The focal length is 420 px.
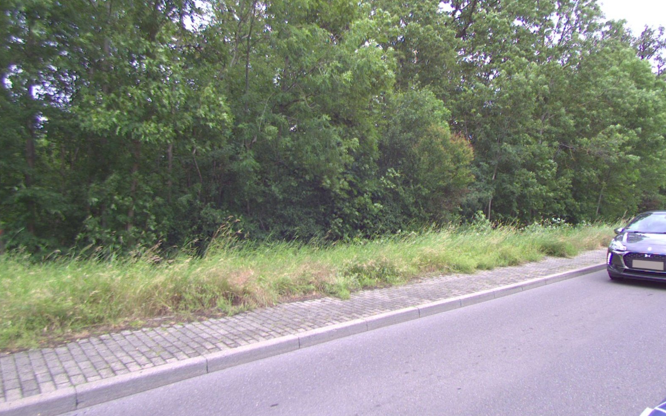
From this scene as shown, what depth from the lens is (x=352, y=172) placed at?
13944 mm

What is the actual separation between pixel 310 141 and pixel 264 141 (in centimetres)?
138

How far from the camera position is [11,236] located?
406 inches

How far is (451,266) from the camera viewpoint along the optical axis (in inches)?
340

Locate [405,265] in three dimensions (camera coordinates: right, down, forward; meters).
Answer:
(1.29, 0.98, 7.40)

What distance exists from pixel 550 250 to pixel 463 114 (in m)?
14.5

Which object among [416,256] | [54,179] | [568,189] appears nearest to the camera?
[416,256]

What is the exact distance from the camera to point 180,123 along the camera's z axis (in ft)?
30.6

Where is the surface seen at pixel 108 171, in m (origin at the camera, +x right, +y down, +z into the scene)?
(-6.14, -0.97, 11.41)

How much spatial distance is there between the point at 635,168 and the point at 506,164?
1053cm

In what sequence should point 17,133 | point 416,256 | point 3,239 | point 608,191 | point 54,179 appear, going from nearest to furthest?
point 416,256 < point 17,133 < point 3,239 < point 54,179 < point 608,191

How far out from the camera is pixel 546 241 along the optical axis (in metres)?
11.8

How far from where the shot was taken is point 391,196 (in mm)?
15545

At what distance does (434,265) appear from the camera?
8.53 metres

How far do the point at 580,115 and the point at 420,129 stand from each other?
46.2 feet

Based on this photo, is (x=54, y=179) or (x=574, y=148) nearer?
(x=54, y=179)

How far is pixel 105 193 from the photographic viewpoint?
1120 centimetres

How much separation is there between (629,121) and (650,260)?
1999 cm

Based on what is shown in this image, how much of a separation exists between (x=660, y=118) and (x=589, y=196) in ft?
18.1

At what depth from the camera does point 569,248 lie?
39.6 ft

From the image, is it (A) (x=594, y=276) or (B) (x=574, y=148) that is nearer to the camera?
(A) (x=594, y=276)

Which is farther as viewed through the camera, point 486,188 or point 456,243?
point 486,188

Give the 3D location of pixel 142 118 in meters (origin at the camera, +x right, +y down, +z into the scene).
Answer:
(-4.42, -2.01, 9.66)
